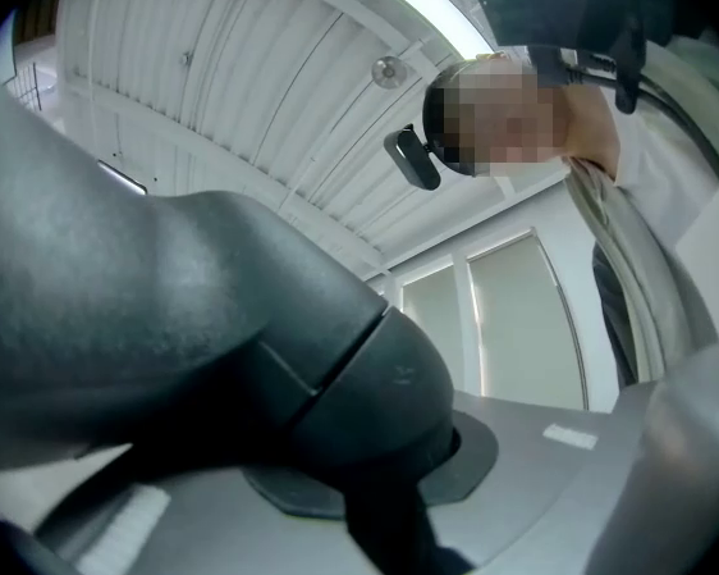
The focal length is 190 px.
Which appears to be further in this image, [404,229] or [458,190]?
[404,229]

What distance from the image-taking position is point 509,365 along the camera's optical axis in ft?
4.20

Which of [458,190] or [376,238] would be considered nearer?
[458,190]

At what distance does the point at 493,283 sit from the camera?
1.66 m

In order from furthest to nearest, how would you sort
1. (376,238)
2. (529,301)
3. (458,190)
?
(376,238)
(458,190)
(529,301)

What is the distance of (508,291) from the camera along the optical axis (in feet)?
4.98

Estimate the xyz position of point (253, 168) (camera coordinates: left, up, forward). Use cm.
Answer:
(112.9, 127.1, 170.7)

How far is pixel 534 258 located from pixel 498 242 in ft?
1.30

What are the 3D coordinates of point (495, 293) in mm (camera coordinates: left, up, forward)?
(-1290, -65, 1606)

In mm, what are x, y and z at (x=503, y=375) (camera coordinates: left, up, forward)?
(-1174, -728, 1285)

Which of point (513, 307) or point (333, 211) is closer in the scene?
point (513, 307)

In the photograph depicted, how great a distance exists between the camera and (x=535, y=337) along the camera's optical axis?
120.7cm

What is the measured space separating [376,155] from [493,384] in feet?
7.36

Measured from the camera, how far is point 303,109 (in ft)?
4.04

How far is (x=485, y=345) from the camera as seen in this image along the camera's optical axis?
1500 millimetres

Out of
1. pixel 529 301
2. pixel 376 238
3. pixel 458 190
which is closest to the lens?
pixel 529 301

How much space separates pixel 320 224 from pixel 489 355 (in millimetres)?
2177

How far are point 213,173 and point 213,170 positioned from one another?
0.131 feet

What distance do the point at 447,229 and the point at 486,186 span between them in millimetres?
607

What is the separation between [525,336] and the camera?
1.27 meters

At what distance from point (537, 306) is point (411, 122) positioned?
1.84 m

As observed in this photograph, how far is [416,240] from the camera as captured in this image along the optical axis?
7.439 ft

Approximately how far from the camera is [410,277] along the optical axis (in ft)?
8.23
